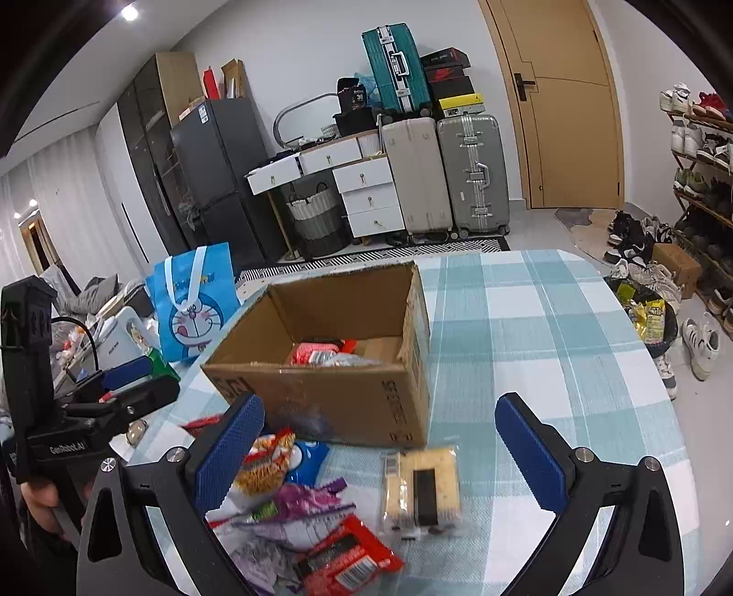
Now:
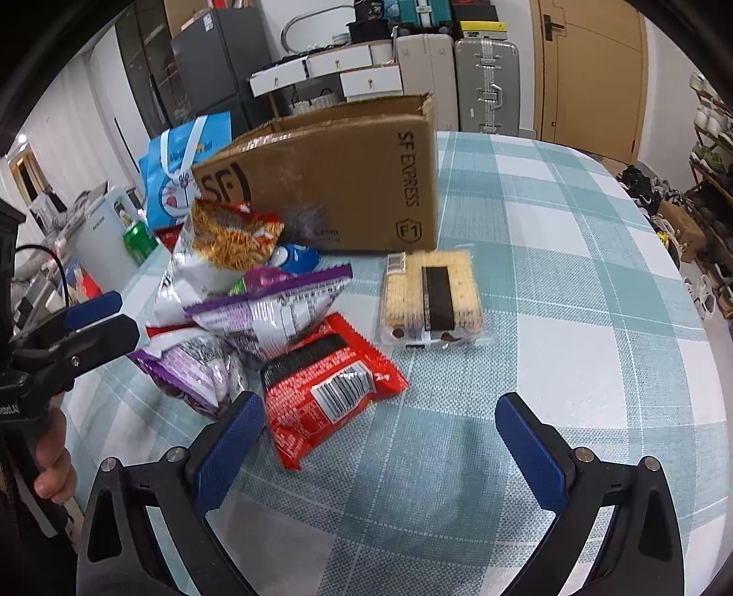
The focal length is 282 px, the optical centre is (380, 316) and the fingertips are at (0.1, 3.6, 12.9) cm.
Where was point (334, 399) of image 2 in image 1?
[351, 580]
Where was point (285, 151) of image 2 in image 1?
[285, 381]
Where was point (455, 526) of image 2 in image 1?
out of view
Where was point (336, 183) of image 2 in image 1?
[335, 408]
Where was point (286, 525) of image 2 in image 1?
out of view
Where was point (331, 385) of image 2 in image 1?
[348, 573]
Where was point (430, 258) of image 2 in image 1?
[421, 459]
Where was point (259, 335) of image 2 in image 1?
[293, 542]
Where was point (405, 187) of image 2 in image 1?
[393, 414]
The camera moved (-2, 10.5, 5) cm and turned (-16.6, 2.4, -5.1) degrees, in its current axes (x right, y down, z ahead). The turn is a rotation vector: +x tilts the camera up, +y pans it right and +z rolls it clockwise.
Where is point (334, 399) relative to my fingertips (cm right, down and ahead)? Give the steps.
Match in image 1: (351, 580)
Lens distortion: too large to triangulate
Depth by eye ≈ 14.0 cm
Right of the camera ≈ -2.4 cm
Down from the camera ≈ 4.3 cm
Offset = (right, down, depth) - fingertips = (-2.4, 4.3, 14.0) - (0.1, 3.6, 12.9) = (-2.5, 0.7, 1.1) cm
Would the fingertips close on that exact spot? maybe
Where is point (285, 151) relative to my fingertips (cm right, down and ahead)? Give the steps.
Match in image 1: (285, 381)
Lens distortion: too large to triangulate
Depth by eye ≈ 17.5 cm
Right of the camera ≈ -7.1 cm
Down from the camera ≈ -12.4 cm
Offset = (right, down, depth) - fingertips = (-7.1, -12.4, 17.5) - (0.1, 3.6, 12.9) = (-7.2, -16.0, 4.6) cm
Would the fingertips close on that exact spot? no
